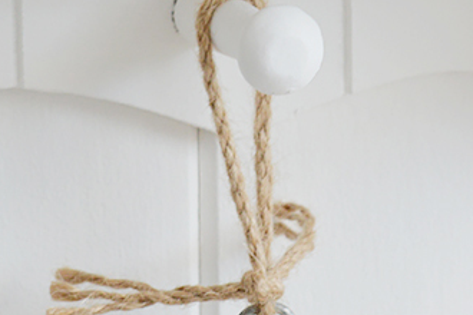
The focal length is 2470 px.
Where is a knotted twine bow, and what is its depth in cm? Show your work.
Location: (250, 214)
Edges: (178, 301), (265, 3)
Size in the image = √((265 - 178)² + (301 - 3)²) = 310 px
Actual size ≈ 8.1 cm
Depth = focal length · actual size / size in the image = 2470 · 8.1 / 310 = 64.5 cm
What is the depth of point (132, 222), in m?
0.68
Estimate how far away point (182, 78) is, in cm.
66.9
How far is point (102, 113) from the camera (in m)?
0.67
